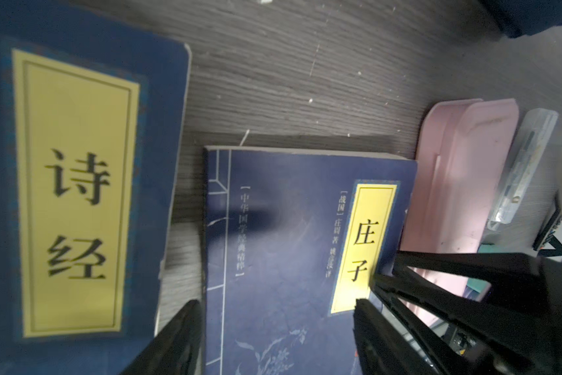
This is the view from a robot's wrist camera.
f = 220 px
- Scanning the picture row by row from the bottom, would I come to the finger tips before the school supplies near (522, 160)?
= yes
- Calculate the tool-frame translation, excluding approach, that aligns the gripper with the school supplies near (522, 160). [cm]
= right by 28.8 / up by 0.2
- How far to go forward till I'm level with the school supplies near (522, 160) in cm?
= 17.8
